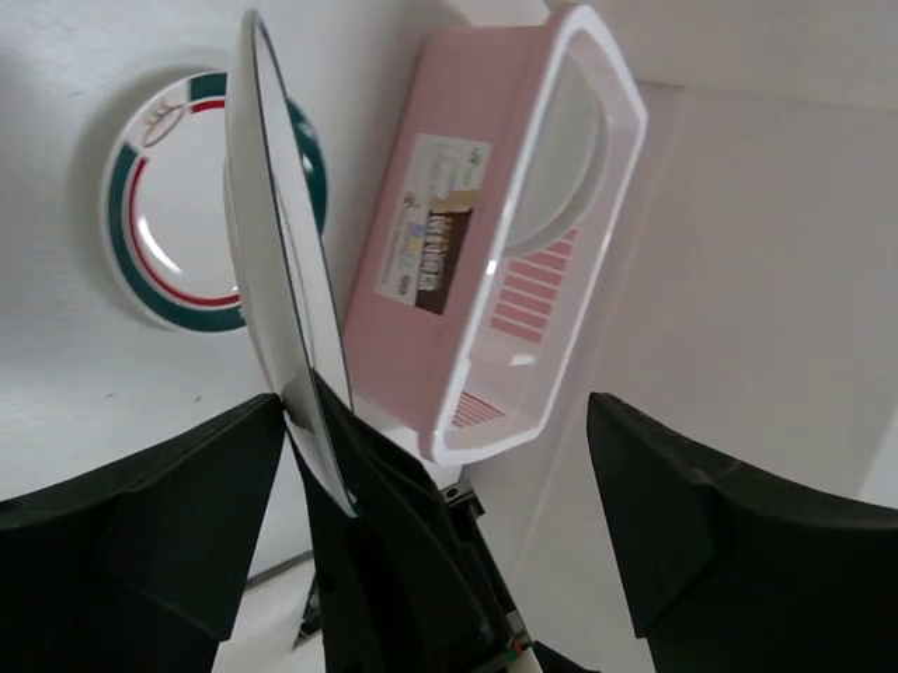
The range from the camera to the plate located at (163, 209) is thirty-five centimetres.
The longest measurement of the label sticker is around fifteen centimetres.
